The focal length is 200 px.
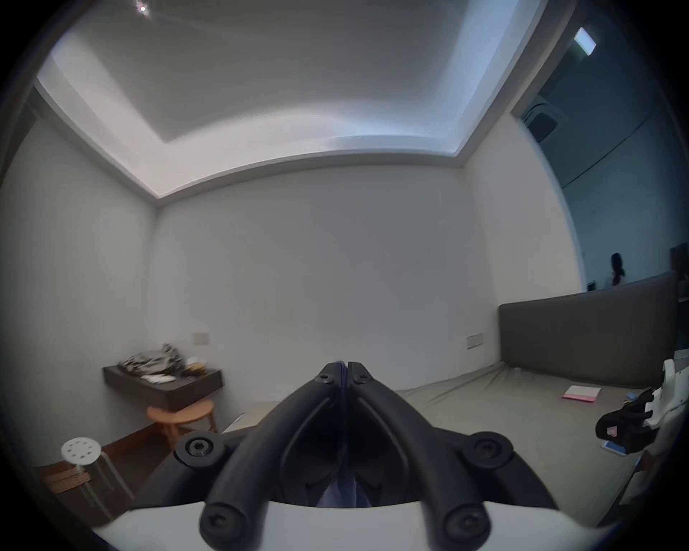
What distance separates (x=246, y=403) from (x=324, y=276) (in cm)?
117.2

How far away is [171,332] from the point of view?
1329 millimetres

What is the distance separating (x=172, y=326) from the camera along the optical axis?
134.0cm

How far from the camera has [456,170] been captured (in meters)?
1.660

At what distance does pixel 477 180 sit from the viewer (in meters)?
1.480

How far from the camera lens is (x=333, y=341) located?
53.83 inches

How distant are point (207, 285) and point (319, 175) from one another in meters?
1.312

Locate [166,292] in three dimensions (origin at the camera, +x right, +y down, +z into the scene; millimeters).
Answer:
(-1627, 151, 1392)

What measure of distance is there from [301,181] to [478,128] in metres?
1.570

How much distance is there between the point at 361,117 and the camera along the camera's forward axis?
1.481 metres

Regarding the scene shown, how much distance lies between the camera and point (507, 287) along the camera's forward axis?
4.289 feet

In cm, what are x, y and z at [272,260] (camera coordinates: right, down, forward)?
(-54.2, -12.1, 146.8)

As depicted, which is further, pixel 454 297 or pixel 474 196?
pixel 474 196

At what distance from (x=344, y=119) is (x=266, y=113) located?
0.693 m

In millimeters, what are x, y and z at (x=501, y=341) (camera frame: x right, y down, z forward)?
(1290, 537, 1306)

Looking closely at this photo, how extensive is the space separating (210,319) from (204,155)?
163.1cm

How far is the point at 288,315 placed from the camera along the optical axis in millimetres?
1397

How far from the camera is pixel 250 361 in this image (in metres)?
1.326

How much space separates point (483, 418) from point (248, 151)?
8.524 ft

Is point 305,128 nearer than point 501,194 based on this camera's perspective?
No

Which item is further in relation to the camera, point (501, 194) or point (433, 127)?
point (433, 127)
